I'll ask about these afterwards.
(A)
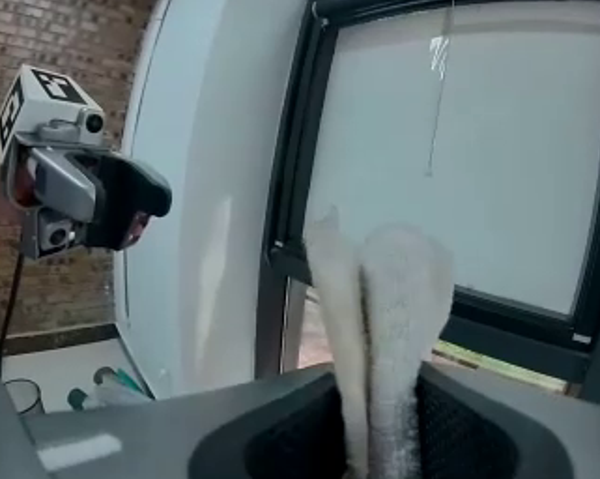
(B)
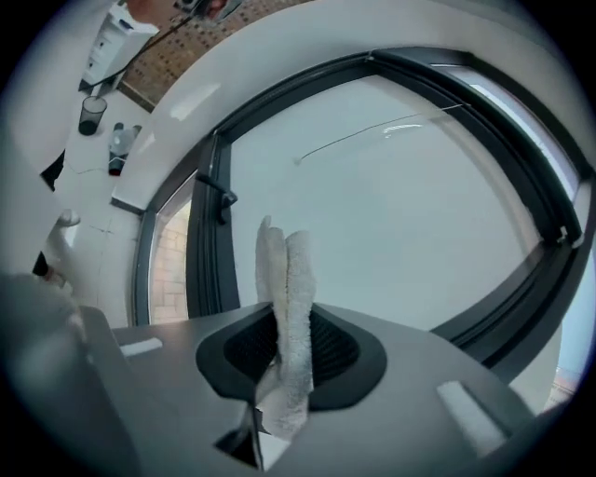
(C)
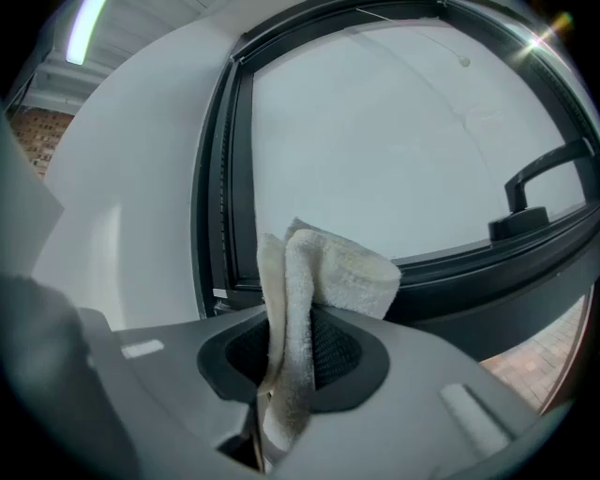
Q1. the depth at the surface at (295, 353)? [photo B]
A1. Roughly 8.3 cm.

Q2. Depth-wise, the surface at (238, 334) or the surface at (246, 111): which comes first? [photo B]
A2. The surface at (238, 334).

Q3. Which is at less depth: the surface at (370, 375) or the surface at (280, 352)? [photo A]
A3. The surface at (370, 375).

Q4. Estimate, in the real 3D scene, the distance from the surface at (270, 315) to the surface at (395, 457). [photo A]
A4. Roughly 86.8 cm.

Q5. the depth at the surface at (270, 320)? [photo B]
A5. Roughly 9.1 cm.

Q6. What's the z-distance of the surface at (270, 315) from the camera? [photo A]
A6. Roughly 93.1 cm.

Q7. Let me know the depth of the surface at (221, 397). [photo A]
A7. Roughly 8.1 cm.

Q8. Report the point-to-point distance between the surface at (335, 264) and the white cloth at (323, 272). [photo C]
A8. Roughly 1.0 cm.

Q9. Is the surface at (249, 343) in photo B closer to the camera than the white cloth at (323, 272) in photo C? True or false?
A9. True.

